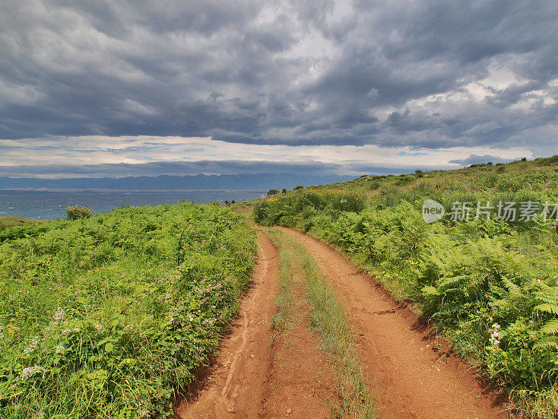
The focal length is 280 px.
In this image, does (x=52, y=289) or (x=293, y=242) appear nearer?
(x=52, y=289)

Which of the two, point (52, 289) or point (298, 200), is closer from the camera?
point (52, 289)

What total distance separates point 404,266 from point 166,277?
20.8ft

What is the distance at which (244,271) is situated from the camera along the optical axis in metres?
8.95

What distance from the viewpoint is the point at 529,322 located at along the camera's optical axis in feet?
12.4

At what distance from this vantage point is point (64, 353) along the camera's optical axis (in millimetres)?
3415

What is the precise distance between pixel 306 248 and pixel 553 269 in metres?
9.31

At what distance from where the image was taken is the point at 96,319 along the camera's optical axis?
3976 mm

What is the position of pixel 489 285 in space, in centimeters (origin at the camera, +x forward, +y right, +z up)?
(471, 370, -134)

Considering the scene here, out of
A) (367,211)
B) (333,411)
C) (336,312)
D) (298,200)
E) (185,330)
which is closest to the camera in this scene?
(333,411)

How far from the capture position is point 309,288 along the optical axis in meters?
7.51

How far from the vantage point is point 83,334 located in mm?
3688

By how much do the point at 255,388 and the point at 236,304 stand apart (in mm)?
2678

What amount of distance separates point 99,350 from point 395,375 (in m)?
4.44

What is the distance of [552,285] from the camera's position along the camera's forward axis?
162 inches

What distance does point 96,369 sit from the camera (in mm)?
3511

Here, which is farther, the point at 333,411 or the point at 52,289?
the point at 52,289

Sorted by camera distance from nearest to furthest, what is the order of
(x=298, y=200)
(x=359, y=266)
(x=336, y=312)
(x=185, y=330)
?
(x=185, y=330)
(x=336, y=312)
(x=359, y=266)
(x=298, y=200)

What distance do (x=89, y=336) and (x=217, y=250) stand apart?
500cm

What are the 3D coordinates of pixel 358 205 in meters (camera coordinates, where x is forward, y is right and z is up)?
(17.33, 5.07, 0.21)

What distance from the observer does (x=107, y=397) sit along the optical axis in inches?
139

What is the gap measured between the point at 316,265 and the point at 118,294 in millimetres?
6084

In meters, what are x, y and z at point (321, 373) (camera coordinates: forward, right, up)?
(4.36, 0.69, -2.63)
